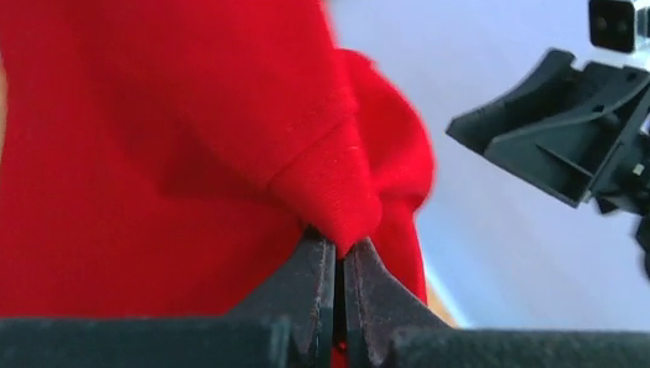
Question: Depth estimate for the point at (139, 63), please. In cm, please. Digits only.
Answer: 14.7

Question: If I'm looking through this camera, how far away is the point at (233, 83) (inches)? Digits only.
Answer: 5.4

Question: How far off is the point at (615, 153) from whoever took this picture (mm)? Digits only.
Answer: 346

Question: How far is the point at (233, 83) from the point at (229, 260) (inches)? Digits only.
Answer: 2.0

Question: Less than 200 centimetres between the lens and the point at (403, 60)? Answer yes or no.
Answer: Yes

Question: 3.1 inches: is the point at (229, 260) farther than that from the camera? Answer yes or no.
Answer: Yes

